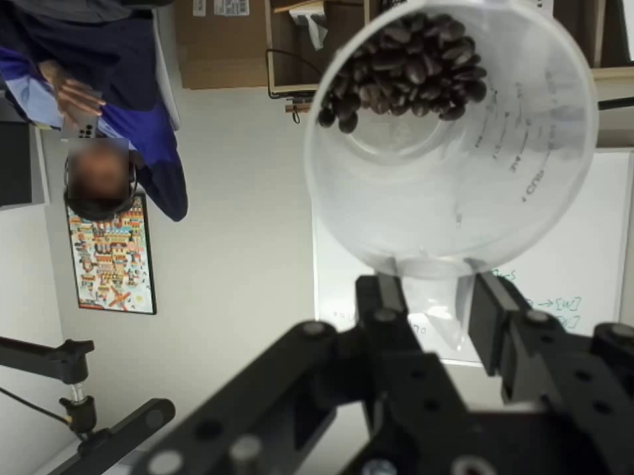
I need to know if the jar located at <451, 178> is closer than 0.071 meters to the camera. Return a boolean.
False

What's the distance from my viewpoint to the surface at <114, 311> (metres)?
Around 2.44 meters

Give an estimate of the distance between the surface at <549, 285> and the surface at <23, 281>. Give it in metres.
Around 2.26 meters

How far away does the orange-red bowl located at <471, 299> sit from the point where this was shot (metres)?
This photo doesn't show any orange-red bowl.

